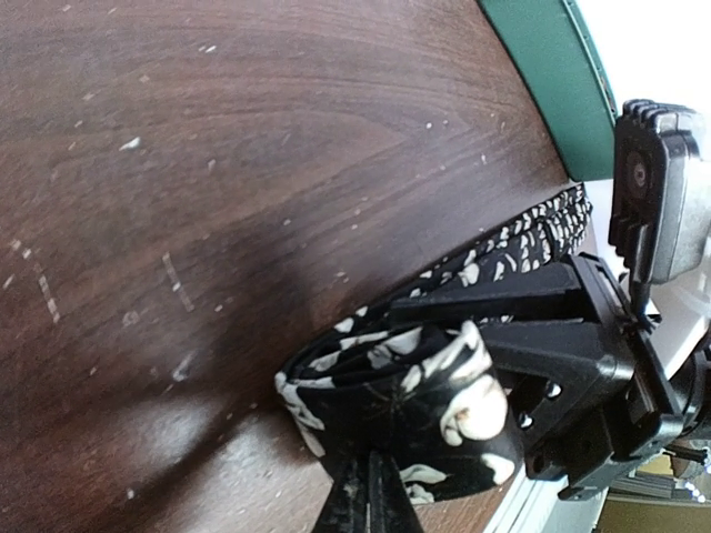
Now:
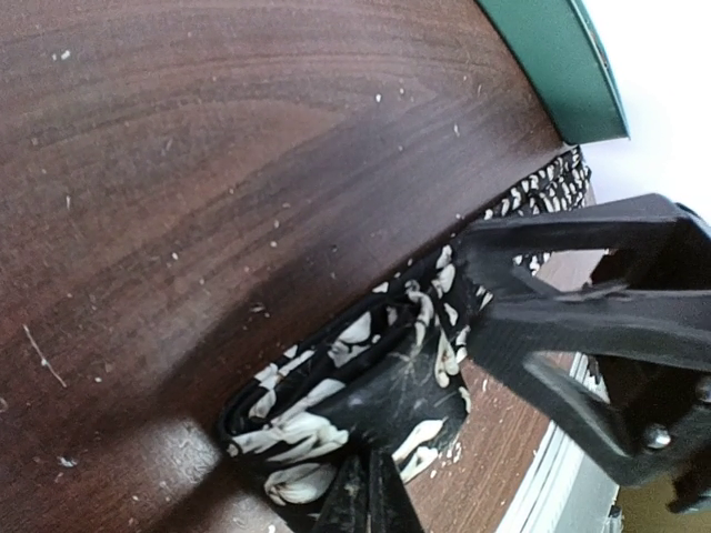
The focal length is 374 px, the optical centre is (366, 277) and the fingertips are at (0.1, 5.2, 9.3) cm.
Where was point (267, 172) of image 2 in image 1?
[352, 171]
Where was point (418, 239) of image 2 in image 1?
[452, 242]
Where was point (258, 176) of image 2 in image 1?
[346, 173]
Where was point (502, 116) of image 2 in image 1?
[520, 150]
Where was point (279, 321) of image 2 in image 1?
[354, 286]
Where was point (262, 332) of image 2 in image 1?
[342, 292]
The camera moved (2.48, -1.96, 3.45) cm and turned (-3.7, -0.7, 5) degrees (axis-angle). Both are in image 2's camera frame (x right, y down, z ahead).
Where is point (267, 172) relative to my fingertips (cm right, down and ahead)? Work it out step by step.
In image 1: (352, 171)
Lens distortion: small
With the camera's turn undone = (352, 171) rotated by (3.7, 0.7, -5) degrees = (346, 146)
Parallax in x = 346 − 267 = 79 px
Pixels from centre = 346 − 366 = -20 px
Depth = (focal length × move right − pixels from centre × move ahead) ÷ parallax = (374 × 2.48 − (-20) × 3.45) ÷ 79 = (927.52 − (-69)) ÷ 79 = 996.52 ÷ 79 = 12.6 cm
Right of the camera ≈ -3.5 cm
Down from the camera ≈ -3.7 cm
Offset = (right, down, depth) − fingertips = (-3.5, -3.7, 12.6) − (0.1, 5.2, 9.3) = (-3.6, -8.9, 3.3) cm
Between the fingers? no
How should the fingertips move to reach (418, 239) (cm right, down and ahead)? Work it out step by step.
In image 1: (452, 242)
Lens distortion: small
With the camera's turn undone = (452, 242) rotated by (3.7, 0.7, -5) degrees = (453, 210)
Parallax in x = 453 − 418 = 35 px
Pixels from centre = 453 − 366 = 87 px
Depth = (focal length × move right − pixels from centre × move ahead) ÷ parallax = (374 × 2.48 − 87 × 3.45) ÷ 35 = (927.52 − 300.15) ÷ 35 = 627.37 ÷ 35 = 17.9 cm
Right of the camera = (x − centre x) × depth ÷ focal length = (418 − 366) × 17.9 ÷ 374 = 2.5 cm
Down from the camera = (y − centre y) × depth ÷ focal length = (239 − 277) × 17.9 ÷ 374 = -1.8 cm
Offset = (right, down, depth) − fingertips = (2.5, -1.8, 17.9) − (0.1, 5.2, 9.3) = (2.4, -7.0, 8.6) cm
Between the fingers? no
